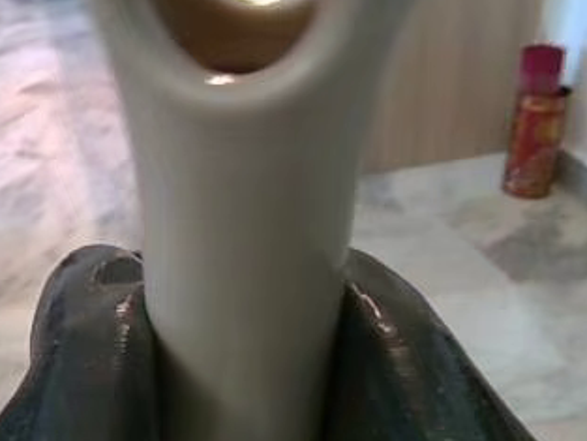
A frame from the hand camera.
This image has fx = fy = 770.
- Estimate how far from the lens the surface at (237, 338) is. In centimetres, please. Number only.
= 7
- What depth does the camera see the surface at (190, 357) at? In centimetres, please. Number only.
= 8
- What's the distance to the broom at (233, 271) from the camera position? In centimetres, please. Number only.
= 7
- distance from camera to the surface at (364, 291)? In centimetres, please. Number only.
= 9
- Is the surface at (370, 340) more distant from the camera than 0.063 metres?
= Yes
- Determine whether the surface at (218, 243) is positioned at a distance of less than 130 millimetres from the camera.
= Yes
